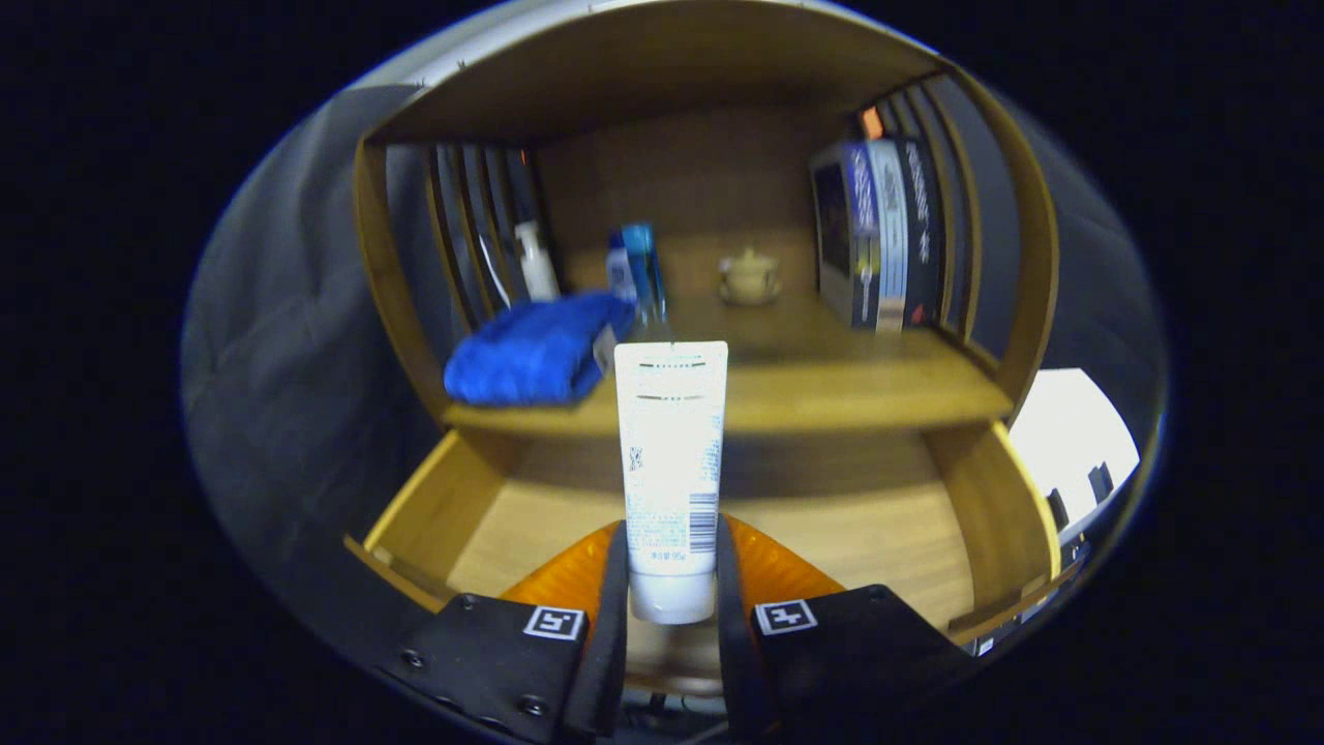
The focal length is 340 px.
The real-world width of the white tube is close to 1.4 inches.
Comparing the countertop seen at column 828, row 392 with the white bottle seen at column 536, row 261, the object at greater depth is the white bottle.
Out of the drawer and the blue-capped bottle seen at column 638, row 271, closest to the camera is the drawer.
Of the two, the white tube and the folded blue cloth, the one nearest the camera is the white tube.
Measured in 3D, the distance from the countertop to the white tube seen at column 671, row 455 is 8.7 inches.
